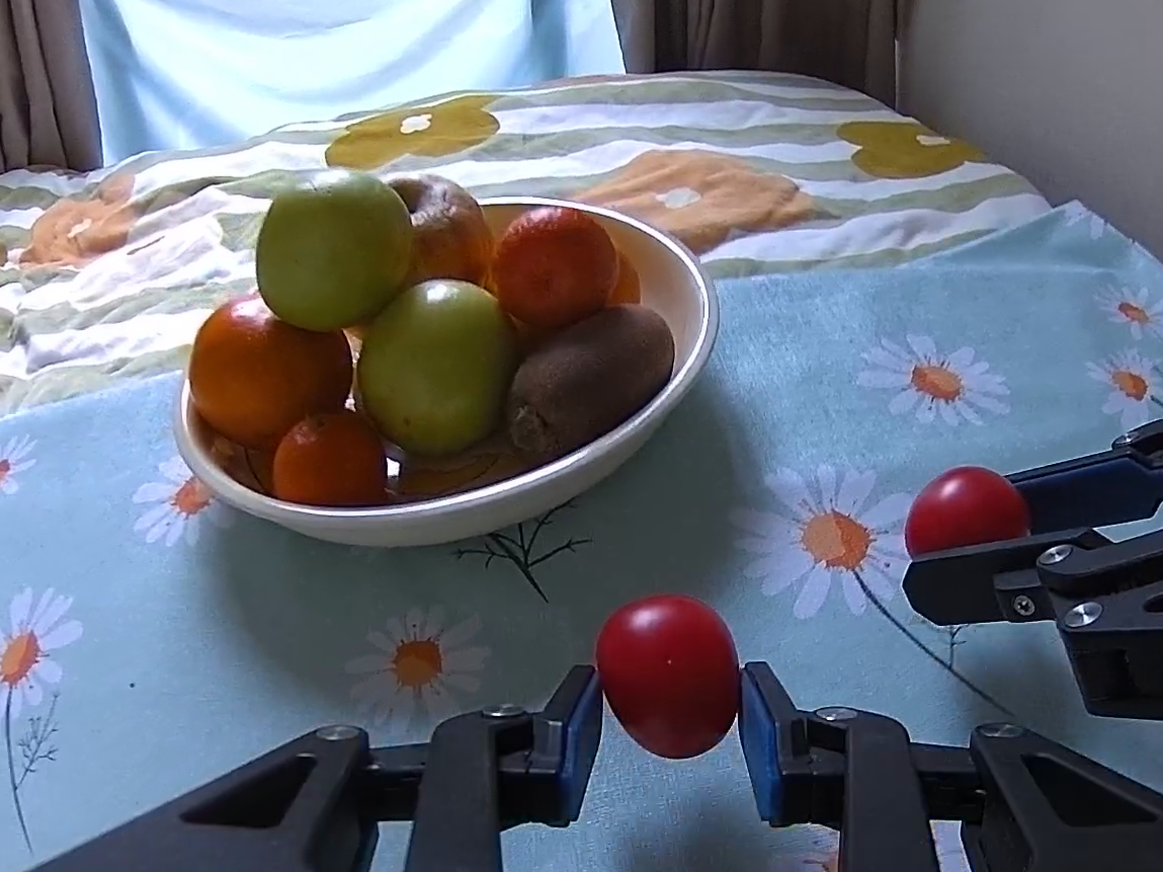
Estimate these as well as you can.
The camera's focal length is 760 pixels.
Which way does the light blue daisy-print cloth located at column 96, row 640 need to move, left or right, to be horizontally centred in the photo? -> right
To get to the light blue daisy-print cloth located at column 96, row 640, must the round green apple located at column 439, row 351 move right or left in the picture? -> left
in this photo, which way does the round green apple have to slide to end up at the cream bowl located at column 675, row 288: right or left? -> right
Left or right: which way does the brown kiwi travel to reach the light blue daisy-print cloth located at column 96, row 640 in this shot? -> left
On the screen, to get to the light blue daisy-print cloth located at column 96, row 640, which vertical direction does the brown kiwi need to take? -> down
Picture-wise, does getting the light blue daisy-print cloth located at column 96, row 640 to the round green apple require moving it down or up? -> up
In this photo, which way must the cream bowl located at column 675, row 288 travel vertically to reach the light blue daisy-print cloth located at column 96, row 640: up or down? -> down
